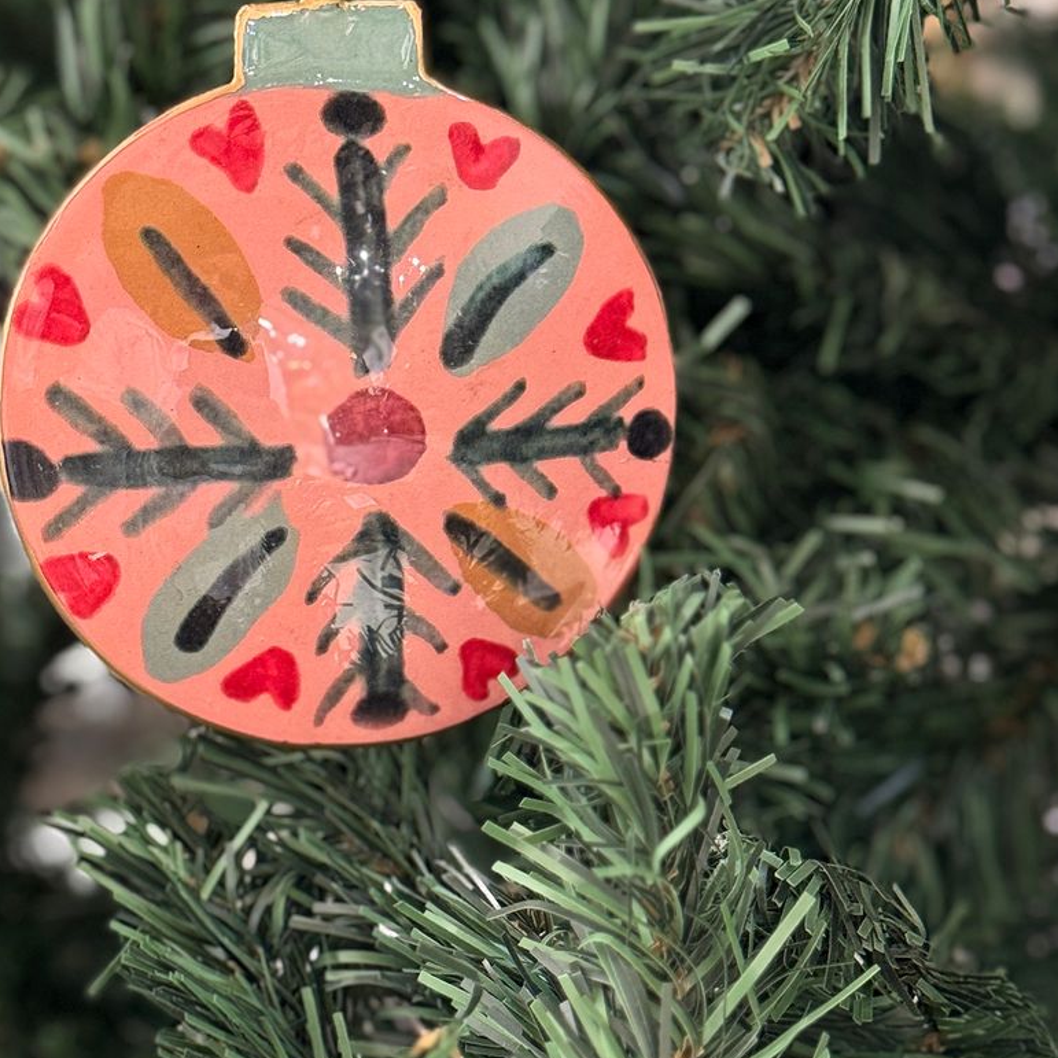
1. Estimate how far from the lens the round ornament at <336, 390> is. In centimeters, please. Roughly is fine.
32
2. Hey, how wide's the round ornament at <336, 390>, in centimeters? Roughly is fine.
8
